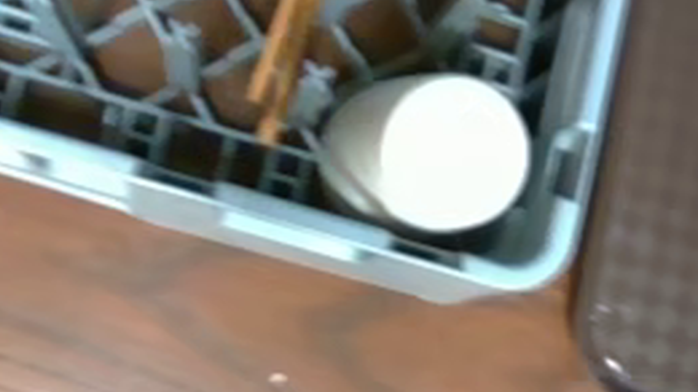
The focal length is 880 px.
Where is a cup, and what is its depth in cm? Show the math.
Pixel: (422, 146)
Endpoints: (425, 76), (425, 232)
Apparent span = 232 − 76 = 156 px
Physical span ≈ 5.9 cm
Distance from the camera = focal length × physical span / apparent span = 880 × 5.9 / 156 = 33.3 cm
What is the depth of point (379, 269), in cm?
36.8
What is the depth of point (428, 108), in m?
0.330
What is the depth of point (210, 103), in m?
0.408
